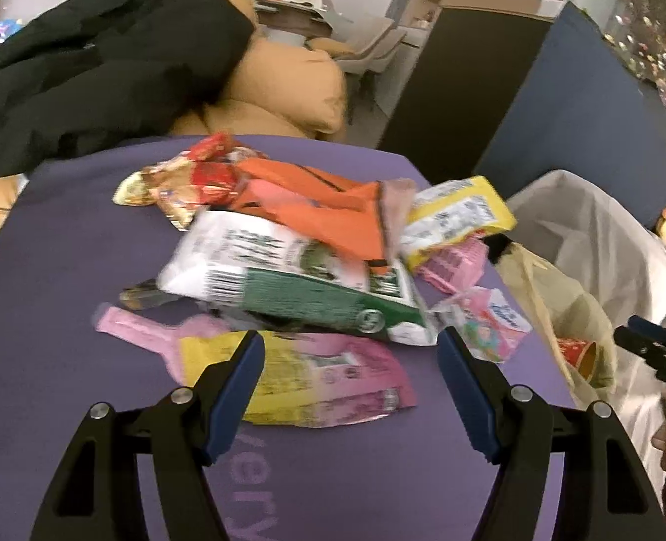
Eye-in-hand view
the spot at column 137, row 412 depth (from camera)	6.8cm
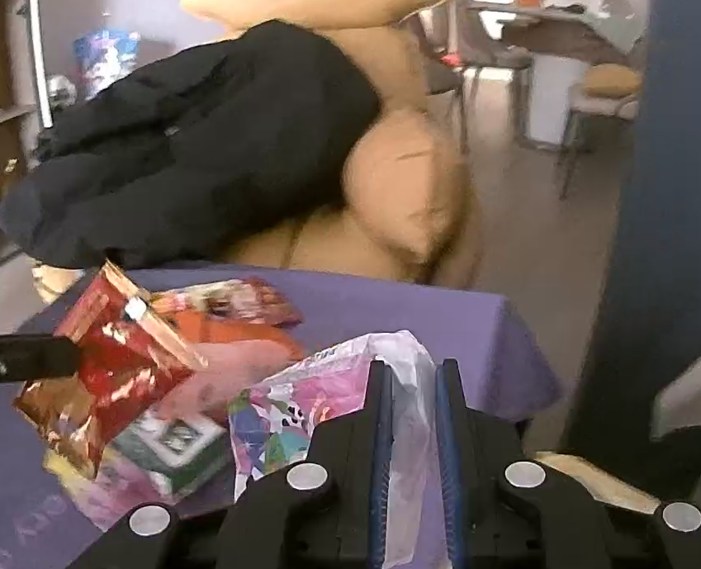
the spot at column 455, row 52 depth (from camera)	308.8cm
